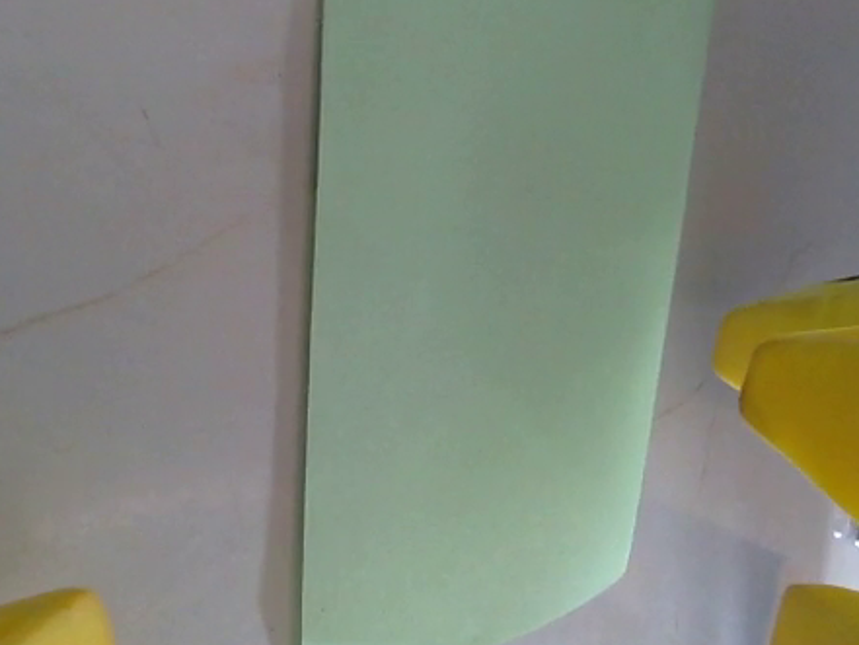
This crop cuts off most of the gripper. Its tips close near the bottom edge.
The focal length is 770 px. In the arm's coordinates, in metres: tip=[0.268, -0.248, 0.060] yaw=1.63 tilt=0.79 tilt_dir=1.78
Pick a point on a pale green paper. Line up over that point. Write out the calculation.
Pale green paper: at (515, 20)
Where the gripper would land: (251, 498)
Gap right in the image ≈ 0.058 m
Gap up in the image ≈ 0.073 m
Image right, in the arm's axes = (cos(yaw), sin(yaw)) = (cos(1.63), sin(1.63)) = (-0.059, 0.998)
Image up, in the arm's axes = (-sin(yaw), cos(yaw)) = (-0.998, -0.059)
Move = gap right × image right + gap up × image up = 0.058 × (-0.059, 0.998) + 0.073 × (-0.998, -0.059) = (-0.076, 0.054) m
Target = tip + move = (0.268, -0.248) + (-0.076, 0.054) = (0.192, -0.194) m
Distance to move = √((-0.076)² + 0.054²) = 0.093 m
Already lined up (within 0.02 m)? 0.093 ≥ 0.02, so no
